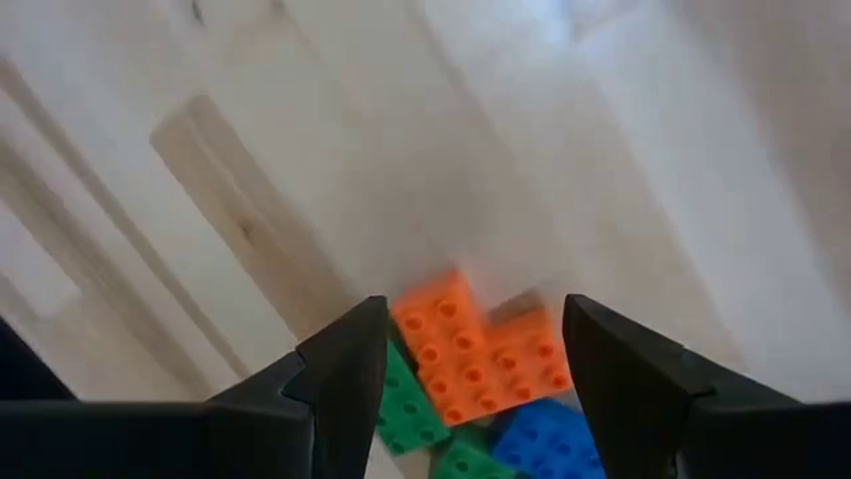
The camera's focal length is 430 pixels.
**Question:** To make the green block at x=412, y=427's bounding box enclose the blue block at x=545, y=447 as well, do you extend it on the right or left side?
**Answer:** right

**Question:** If the green block at x=412, y=427 were slid straight toward the blue block at x=545, y=447, would it move right or left across the image?
**Answer:** right

